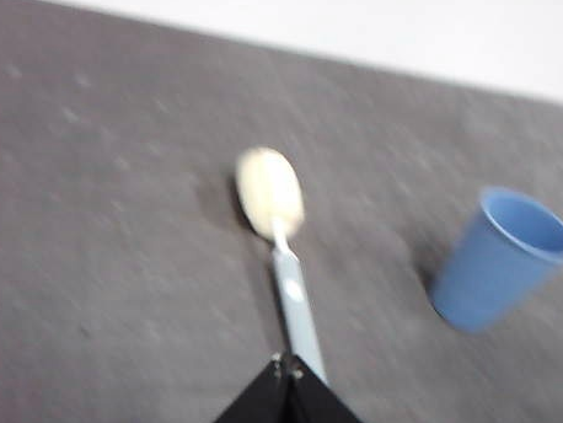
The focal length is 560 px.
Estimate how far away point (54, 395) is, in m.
0.322
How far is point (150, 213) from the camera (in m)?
0.463
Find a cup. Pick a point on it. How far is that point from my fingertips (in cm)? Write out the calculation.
Where the fingertips would meet: pixel (286, 374), depth: about 13.3 cm
Cup: pixel (499, 258), depth: about 43.3 cm
Forward = object depth - fingertip depth = 43.3 - 13.3 = 30.0 cm
Right of the fingertips: about 16.5 cm
Down from the fingertips: about -2.9 cm
Straight-line distance = sqrt(forward^2 + right^2 + down^2) = sqrt(30.0^2 + 16.5^2 + (-2.9)^2) = 34.4 cm
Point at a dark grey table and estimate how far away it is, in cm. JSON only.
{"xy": [44, 236], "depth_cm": 40.6}
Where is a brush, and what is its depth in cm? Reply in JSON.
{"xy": [283, 255], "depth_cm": 45.3}
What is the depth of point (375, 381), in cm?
41.2
